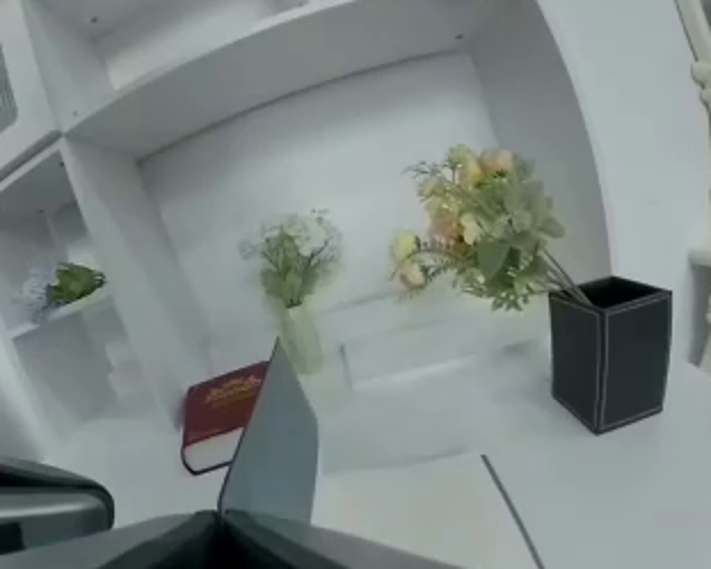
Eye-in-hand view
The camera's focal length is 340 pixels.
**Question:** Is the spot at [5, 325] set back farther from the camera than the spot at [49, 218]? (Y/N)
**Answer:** N

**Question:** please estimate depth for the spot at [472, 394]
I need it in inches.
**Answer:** The scene depth at the spot at [472, 394] is 16.7 inches.

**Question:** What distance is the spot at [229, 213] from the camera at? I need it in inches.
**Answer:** In camera coordinates, the spot at [229, 213] has a depth of 25.1 inches.

